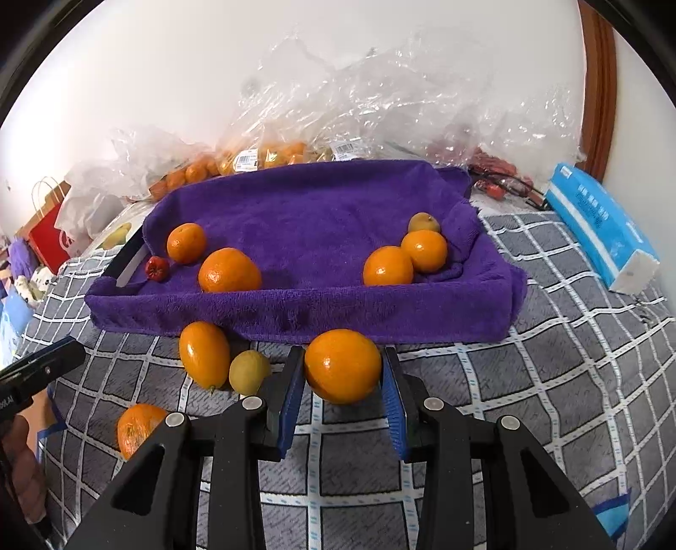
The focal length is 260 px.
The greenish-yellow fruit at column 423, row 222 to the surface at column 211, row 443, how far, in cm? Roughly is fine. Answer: Looks like 19 cm.
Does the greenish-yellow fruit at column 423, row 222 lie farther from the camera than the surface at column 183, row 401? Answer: yes
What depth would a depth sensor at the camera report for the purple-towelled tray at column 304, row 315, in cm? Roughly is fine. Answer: It's 14 cm away.
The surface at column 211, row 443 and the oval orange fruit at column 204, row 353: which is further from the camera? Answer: the oval orange fruit at column 204, row 353
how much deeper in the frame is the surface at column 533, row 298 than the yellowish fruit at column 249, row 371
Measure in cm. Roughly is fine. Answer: About 3 cm further away.
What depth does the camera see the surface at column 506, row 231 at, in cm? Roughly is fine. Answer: 22 cm from the camera.
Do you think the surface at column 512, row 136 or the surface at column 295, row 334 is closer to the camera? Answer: Should be the surface at column 295, row 334.
